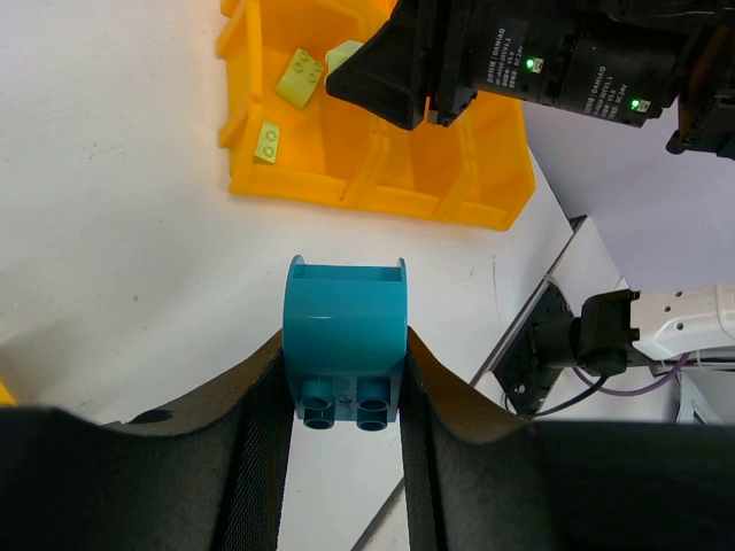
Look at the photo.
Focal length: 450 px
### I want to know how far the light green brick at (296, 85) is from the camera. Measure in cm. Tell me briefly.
The light green brick at (296, 85) is at a depth of 43.2 cm.

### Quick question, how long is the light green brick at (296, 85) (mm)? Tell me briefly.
Judging from the image, the light green brick at (296, 85) is about 50 mm long.

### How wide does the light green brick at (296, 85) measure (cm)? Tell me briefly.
To grasp the light green brick at (296, 85), the gripper must open about 3.1 cm.

